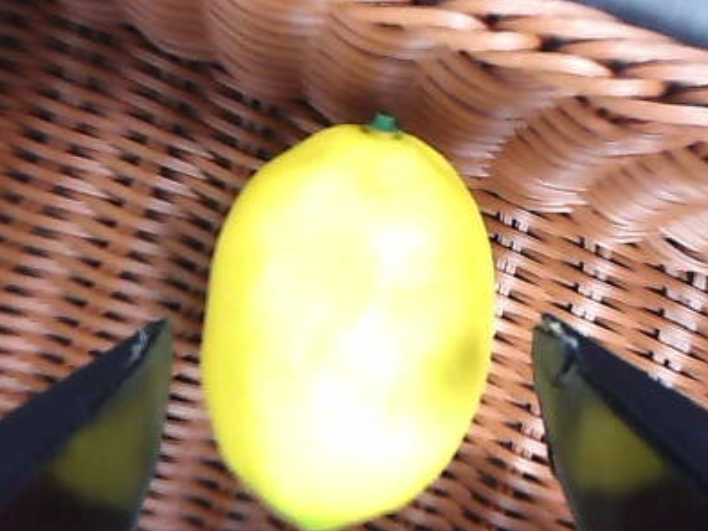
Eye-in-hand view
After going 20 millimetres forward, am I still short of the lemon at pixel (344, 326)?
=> no
